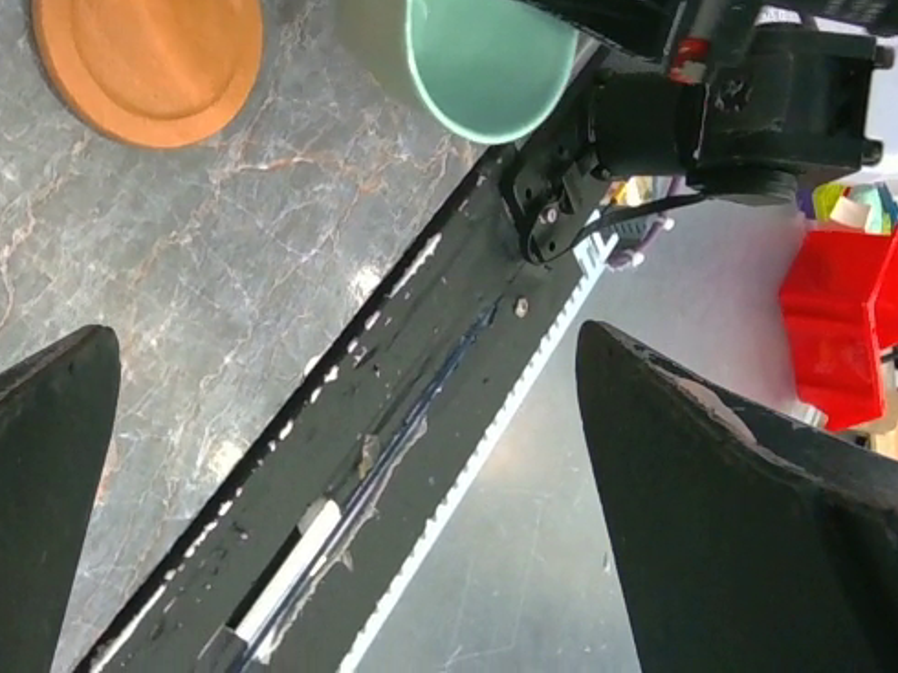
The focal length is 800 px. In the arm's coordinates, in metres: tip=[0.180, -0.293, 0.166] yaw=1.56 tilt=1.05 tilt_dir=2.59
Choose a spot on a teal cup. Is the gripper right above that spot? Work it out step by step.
Teal cup: pixel (462, 50)
Spot straight below the gripper: (31, 275)
Offset right in the image ≈ 0.146 m
Offset up in the image ≈ 0.083 m
Image right, in the arm's axes = (cos(yaw), sin(yaw)) = (cos(1.56), sin(1.56)) = (0.011, 1.000)
Image up, in the arm's axes = (-sin(yaw), cos(yaw)) = (-1.000, 0.011)
Move = offset right × image right + offset up × image up = 0.146 × (0.011, 1.000) + 0.083 × (-1.000, 0.011) = (-0.081, 0.147) m
Goal = tip + move = (0.180, -0.293) + (-0.081, 0.147) = (0.099, -0.146) m
Length of the move = √((-0.081)² + 0.147²) = 0.168 m
Lined up (within 0.02 m)? 0.168 ≥ 0.02, so no
